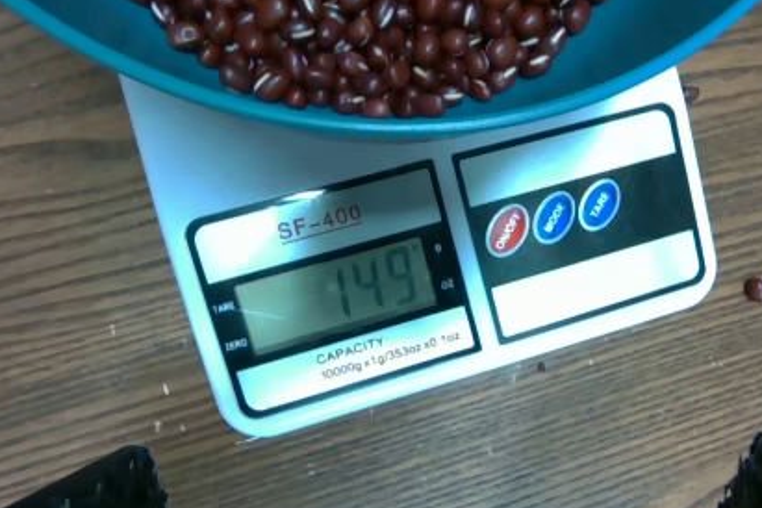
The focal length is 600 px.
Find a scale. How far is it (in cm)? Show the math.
Position in the image: (392, 267)
Edge pixels: (172, 264), (687, 124)
Size in pixels = sqrt((687 - 172)^2 + (264 - 124)^2) = 534 px
Actual size ≈ 15.1 cm
Distance from the camera = focal length * actual size / size in pixels = 600 * 15.1 / 534 = 17.0 cm
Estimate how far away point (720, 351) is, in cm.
20.0
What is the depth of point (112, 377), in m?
0.172
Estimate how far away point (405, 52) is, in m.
0.135
